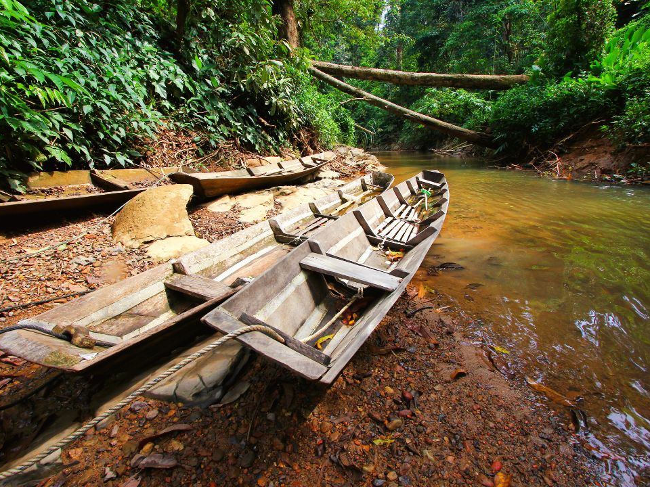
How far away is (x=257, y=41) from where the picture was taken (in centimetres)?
655

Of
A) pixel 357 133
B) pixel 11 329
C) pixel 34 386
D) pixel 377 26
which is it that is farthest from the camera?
pixel 377 26

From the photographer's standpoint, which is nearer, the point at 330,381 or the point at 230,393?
the point at 330,381

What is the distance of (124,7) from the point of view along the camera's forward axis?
5356 millimetres

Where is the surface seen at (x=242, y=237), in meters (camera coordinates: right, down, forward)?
(-0.94, -0.07, 3.24)

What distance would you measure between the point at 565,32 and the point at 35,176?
13.0m

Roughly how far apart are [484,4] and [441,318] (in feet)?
69.1

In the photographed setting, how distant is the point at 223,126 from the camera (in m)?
6.30

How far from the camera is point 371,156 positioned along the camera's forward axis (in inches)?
473

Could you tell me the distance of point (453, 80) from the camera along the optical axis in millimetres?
10713

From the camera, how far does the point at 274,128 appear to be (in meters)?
7.77

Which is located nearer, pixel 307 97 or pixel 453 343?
pixel 453 343

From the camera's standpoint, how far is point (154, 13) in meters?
6.14

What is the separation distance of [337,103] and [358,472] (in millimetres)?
14201

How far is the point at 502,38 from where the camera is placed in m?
15.4

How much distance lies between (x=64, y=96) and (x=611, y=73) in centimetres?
1126

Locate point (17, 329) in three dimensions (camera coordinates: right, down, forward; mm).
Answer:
(-1646, 462, 1504)

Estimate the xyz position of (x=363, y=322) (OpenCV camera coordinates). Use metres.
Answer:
(0.26, 0.53, 1.89)

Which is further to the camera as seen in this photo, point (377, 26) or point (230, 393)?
point (377, 26)

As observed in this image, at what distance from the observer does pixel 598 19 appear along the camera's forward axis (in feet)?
26.0

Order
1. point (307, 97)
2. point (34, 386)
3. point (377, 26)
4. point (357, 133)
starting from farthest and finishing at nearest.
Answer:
point (377, 26), point (357, 133), point (307, 97), point (34, 386)

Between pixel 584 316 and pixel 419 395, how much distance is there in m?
1.70

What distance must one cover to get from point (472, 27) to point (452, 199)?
16212 millimetres
